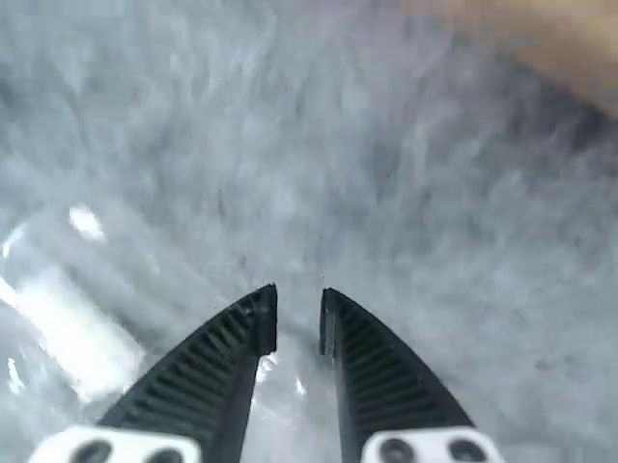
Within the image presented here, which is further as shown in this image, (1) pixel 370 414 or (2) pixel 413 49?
(2) pixel 413 49

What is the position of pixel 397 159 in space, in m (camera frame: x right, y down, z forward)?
(0.023, -0.021, 0.126)

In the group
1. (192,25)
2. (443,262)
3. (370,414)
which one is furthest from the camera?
(443,262)

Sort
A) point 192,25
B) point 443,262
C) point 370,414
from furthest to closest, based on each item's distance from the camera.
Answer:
point 443,262, point 192,25, point 370,414

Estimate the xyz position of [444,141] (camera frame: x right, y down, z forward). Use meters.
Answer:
(0.036, -0.026, 0.124)

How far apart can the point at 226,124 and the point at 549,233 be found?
10.3cm

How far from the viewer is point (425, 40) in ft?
0.38

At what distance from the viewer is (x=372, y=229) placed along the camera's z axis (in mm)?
134

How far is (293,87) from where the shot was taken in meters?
0.12

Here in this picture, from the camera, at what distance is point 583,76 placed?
11.6 cm

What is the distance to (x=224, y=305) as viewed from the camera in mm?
144

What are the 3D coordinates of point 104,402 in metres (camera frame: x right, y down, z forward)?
(-0.078, 0.062, 0.160)

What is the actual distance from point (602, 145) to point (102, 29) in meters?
0.14

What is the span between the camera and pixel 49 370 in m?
0.15

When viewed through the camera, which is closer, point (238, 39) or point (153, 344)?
point (238, 39)

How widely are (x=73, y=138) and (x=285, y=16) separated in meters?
0.07

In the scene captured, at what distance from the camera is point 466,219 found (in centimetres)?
13.3

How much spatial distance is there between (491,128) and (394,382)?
75 millimetres

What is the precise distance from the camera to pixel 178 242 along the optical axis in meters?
0.14

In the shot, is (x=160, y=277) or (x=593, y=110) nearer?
(x=593, y=110)

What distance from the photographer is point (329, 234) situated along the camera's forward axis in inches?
5.31

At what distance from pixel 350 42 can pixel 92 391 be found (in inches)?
5.78
